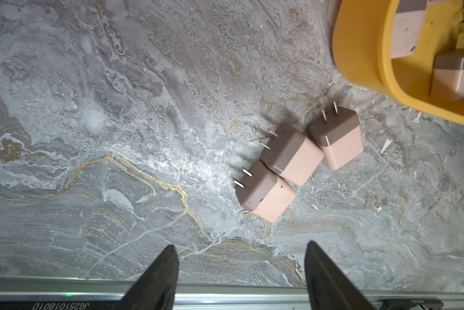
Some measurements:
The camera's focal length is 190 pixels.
If we only count the gripper's forward direction, how far is the yellow tub @ (356, 46) from the fingertips? A rough figure will do. Answer in a sentence.
To be level with the yellow tub @ (356, 46), the gripper must still advance 92 mm.

How much should the claw move across and up or down to aim at the yellow tub @ (356, 46)? A rough figure will do. Answer in a sentence.
To line the gripper up with the yellow tub @ (356, 46), it should move 84 mm right and 82 mm up.

